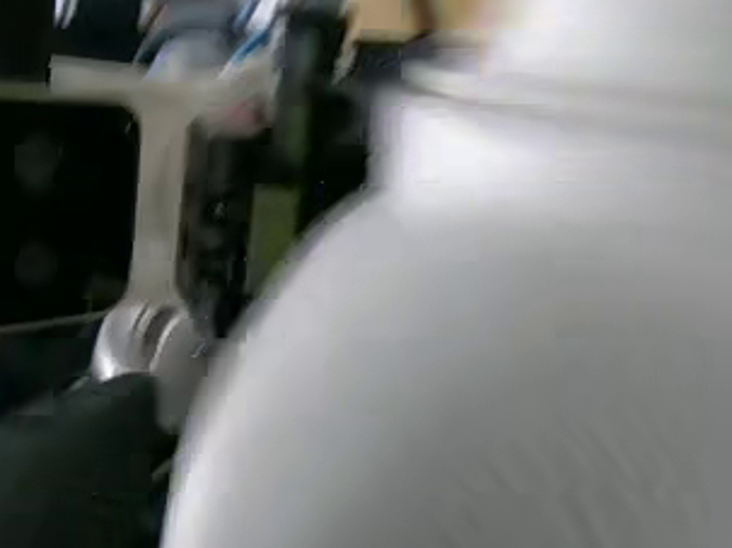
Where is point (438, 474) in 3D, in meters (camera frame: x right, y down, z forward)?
(0.005, 0.013, 0.062)

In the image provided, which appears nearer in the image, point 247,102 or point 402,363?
point 402,363

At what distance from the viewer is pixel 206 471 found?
6.4cm

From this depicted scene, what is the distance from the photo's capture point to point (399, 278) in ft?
0.251

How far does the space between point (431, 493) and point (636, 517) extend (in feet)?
0.046

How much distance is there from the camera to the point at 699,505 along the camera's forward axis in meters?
0.063

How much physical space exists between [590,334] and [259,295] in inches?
3.81

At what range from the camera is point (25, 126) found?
154 millimetres

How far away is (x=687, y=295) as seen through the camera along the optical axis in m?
0.086

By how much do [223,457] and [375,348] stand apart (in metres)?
0.013

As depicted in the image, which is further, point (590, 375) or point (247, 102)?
point (247, 102)

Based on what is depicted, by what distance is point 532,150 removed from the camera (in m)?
0.117

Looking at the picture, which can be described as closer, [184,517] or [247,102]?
[184,517]

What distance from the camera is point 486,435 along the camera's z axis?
2.46 inches

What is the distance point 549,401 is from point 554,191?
0.046m

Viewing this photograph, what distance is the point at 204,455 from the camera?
0.212ft

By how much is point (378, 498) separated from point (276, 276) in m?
0.112

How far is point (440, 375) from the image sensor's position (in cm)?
6.4

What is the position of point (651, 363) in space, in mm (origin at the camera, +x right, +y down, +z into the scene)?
(25, 8, 80)

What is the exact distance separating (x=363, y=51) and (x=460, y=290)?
10.7 centimetres

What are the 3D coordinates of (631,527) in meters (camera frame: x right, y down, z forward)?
(0.018, 0.017, 0.062)
